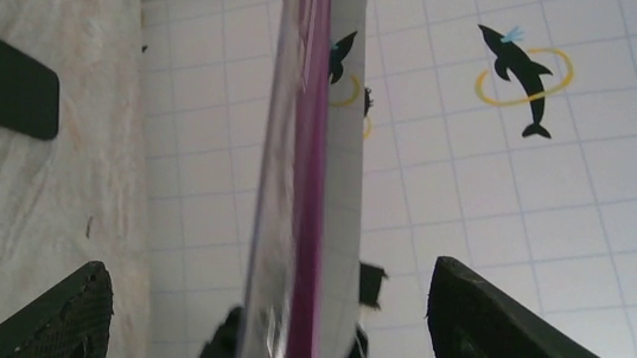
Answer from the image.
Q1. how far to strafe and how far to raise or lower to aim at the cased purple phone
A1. Before approaching the cased purple phone, the arm must first move 0.3 inches right and 0.7 inches down.

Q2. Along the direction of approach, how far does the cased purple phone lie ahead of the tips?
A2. To be level with the cased purple phone, the gripper must still advance 0.5 inches.

